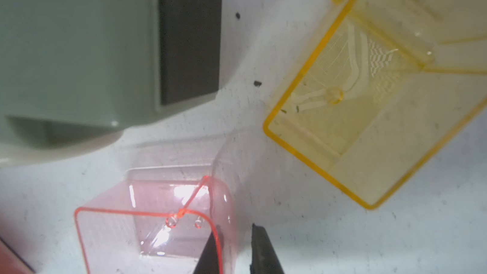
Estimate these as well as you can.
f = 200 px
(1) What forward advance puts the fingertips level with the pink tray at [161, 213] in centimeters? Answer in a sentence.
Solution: Depth-wise, along the approach, the pink tray at [161, 213] lies in front of the fingers by 1.3 centimetres.
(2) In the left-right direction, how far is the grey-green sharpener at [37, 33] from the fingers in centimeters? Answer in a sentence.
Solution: Relative to the jaws, the side-to-side position of the grey-green sharpener at [37, 33] is 4.2 centimetres left.
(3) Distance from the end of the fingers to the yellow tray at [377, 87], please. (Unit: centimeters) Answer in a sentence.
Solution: Measured from the fingertips, the yellow tray at [377, 87] is 8.6 centimetres away.
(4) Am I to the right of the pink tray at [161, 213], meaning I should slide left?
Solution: yes
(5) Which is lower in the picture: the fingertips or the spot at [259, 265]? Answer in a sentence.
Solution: The spot at [259, 265] is lower in the picture.
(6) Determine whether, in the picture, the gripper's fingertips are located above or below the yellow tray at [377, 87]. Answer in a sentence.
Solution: In the picture, the gripper's fingertips are below the yellow tray at [377, 87].
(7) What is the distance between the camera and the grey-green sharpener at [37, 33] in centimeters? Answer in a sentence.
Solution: From the lens, the grey-green sharpener at [37, 33] is about 4.1 centimetres away.
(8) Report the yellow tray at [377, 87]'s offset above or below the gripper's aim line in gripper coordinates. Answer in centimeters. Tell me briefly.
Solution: Go 6.1 centimetres up.
